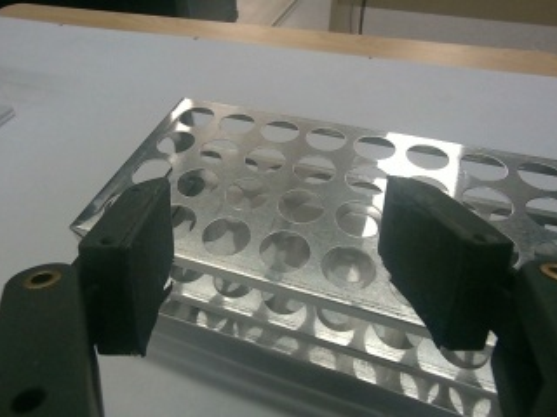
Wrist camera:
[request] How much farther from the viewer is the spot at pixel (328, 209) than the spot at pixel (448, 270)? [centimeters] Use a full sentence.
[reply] Behind the spot at pixel (448, 270), at a greater camera distance, sits the spot at pixel (328, 209), by 7.5 cm.
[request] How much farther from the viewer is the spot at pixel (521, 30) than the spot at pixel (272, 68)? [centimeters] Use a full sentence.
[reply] Behind the spot at pixel (272, 68), at a greater camera distance, sits the spot at pixel (521, 30), by 165.2 cm.
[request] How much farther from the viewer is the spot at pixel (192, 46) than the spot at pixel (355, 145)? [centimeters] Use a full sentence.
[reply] Behind the spot at pixel (355, 145), at a greater camera distance, sits the spot at pixel (192, 46), by 24.0 cm.
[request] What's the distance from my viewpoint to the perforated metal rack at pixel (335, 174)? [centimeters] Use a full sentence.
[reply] Measured from the camera, the perforated metal rack at pixel (335, 174) is 16.8 cm away.
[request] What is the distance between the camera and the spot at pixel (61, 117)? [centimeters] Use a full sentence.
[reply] The z-distance from the camera to the spot at pixel (61, 117) is 33.1 cm.
